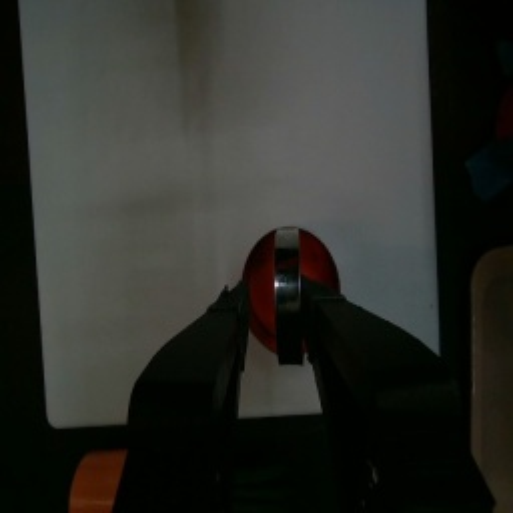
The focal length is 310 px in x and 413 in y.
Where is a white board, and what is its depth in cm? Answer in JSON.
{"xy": [117, 183], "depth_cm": 21.9}
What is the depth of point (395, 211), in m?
0.21
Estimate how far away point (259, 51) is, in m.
0.21
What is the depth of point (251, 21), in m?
0.21
